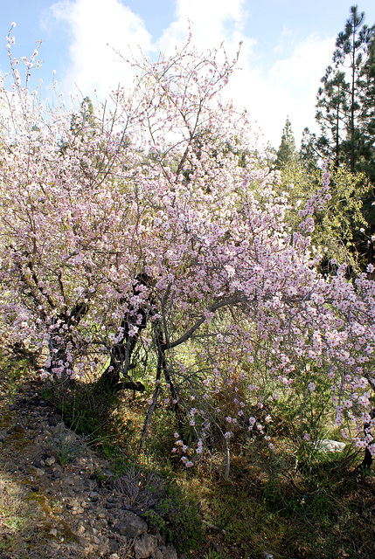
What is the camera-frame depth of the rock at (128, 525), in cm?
323.6
